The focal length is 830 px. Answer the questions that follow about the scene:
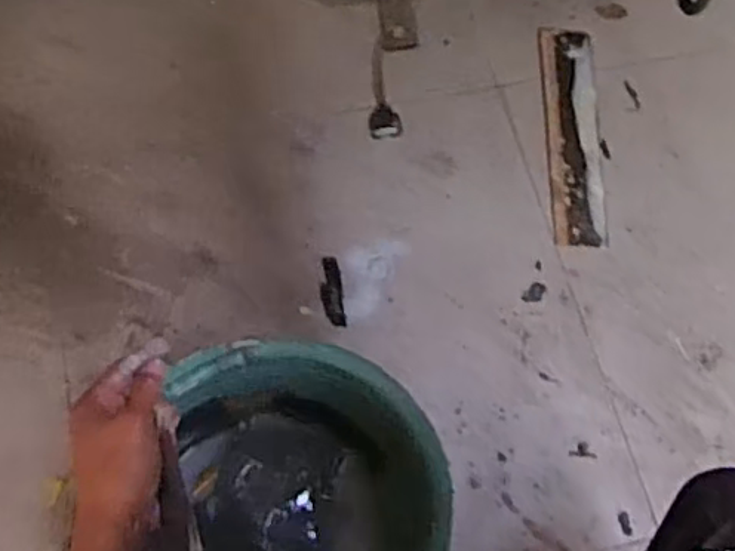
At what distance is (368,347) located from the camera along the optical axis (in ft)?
3.10

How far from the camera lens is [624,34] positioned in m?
1.15

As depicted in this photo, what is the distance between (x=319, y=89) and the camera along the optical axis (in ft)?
3.49

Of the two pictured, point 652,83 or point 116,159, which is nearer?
point 116,159

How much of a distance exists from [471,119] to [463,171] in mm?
79

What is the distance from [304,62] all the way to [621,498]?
2.082ft

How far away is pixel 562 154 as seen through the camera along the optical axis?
1071 mm

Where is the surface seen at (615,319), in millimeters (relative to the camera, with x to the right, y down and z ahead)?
(289, 51, 980)

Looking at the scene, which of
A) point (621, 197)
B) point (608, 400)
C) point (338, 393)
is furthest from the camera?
point (621, 197)

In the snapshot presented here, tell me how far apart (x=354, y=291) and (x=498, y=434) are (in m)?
0.23

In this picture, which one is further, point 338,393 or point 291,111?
point 291,111

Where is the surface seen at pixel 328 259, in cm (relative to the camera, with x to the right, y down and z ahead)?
(-4.7, -1.9, 99.0)

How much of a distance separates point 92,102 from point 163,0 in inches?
5.95

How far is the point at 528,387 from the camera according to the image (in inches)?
37.19

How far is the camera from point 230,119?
41.09 inches

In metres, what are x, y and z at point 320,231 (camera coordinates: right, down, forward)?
(-0.057, -0.053, 1.004)

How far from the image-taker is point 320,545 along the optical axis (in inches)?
30.98

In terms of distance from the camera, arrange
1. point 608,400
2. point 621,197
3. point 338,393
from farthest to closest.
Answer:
point 621,197
point 608,400
point 338,393

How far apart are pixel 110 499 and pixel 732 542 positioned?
0.41 metres

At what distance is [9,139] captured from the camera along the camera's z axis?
1.00 meters

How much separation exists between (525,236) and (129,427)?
0.62 m

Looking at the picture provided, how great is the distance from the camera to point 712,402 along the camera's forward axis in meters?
0.95

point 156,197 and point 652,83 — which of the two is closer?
point 156,197
